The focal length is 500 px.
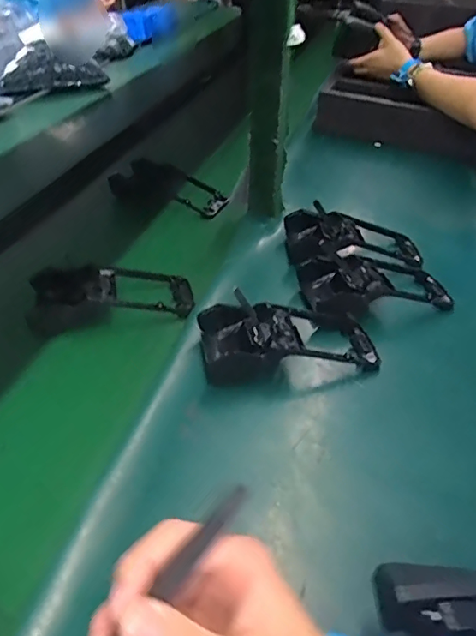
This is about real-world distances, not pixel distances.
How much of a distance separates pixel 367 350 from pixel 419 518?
0.602 feet

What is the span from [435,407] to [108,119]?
125.4cm

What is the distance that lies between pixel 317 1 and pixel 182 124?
1.537 meters

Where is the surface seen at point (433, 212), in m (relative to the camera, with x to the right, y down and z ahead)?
(0.346, -0.187, 0.891)

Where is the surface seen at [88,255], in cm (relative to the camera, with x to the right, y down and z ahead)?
(-28.4, -11.8, 95.8)

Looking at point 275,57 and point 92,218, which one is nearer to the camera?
point 275,57

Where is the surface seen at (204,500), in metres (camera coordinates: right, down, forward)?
(-0.026, 0.142, 0.394)

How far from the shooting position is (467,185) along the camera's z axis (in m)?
0.927

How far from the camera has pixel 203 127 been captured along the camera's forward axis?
1.356 metres

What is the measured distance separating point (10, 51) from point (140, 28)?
0.592m

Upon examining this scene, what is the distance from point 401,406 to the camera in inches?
19.87

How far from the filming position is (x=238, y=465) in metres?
0.419

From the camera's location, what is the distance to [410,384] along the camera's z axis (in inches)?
20.91

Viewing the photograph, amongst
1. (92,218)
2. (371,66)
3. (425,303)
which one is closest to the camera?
(425,303)

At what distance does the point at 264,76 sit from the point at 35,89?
818 millimetres

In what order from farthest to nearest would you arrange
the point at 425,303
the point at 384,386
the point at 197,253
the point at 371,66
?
the point at 371,66 > the point at 197,253 > the point at 425,303 > the point at 384,386

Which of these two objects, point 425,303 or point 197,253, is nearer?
point 425,303

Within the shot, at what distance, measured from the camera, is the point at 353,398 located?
1.648ft

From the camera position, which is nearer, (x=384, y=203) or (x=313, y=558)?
(x=313, y=558)

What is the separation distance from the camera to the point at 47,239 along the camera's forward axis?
3.088ft

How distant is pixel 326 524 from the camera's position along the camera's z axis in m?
0.394

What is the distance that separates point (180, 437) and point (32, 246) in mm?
655

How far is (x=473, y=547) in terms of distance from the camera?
38.2 centimetres
